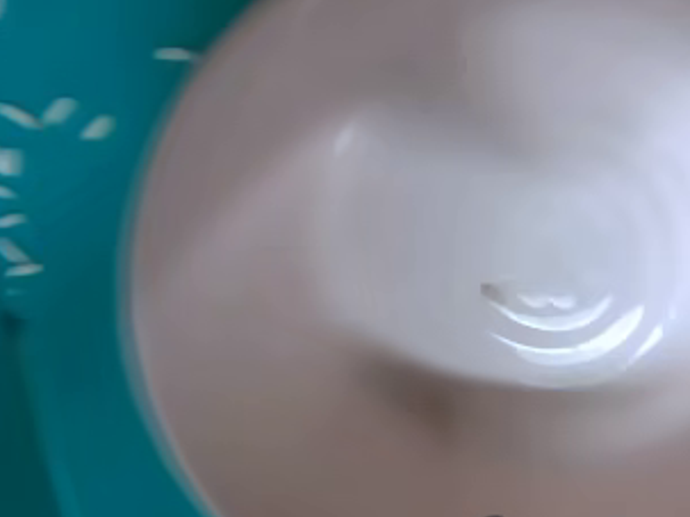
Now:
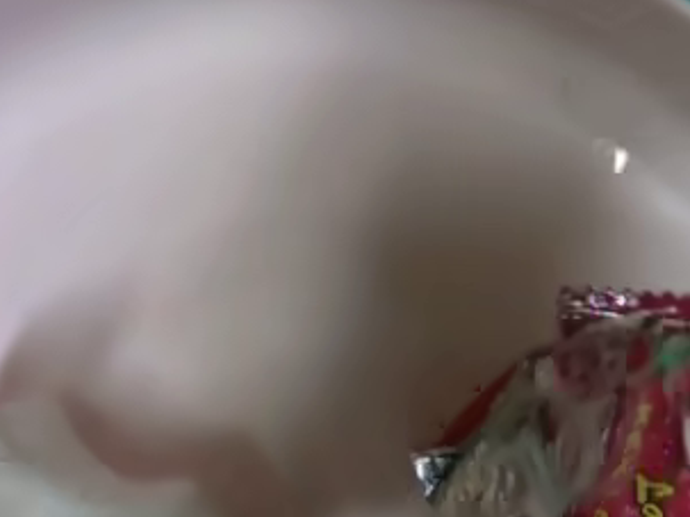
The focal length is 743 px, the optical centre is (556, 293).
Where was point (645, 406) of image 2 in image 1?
out of view
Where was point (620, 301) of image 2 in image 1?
out of view
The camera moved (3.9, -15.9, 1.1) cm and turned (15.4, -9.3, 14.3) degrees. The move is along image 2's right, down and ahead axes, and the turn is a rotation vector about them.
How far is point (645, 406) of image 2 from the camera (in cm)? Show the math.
Same point in image 1: out of view, so can't triangulate
Depth ≈ 9.8 cm
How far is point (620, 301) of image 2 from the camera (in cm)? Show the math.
Same point in image 1: out of view, so can't triangulate
Depth ≈ 10.3 cm
